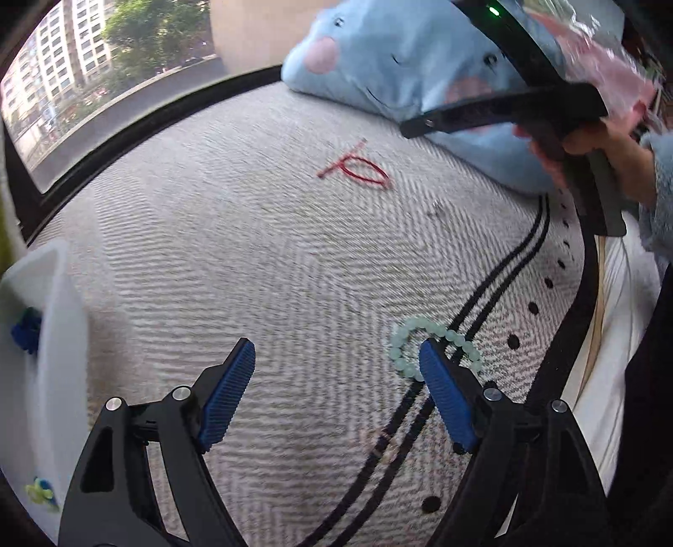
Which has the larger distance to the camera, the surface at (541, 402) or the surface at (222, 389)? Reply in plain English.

My answer is the surface at (541, 402).

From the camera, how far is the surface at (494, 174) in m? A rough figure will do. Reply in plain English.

The surface at (494, 174) sits about 0.27m away.

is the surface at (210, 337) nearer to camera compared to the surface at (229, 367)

no

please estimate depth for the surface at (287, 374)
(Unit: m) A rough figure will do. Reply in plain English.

Roughly 0.16m.

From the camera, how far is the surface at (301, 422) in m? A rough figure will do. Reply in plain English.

It's 0.14m away.

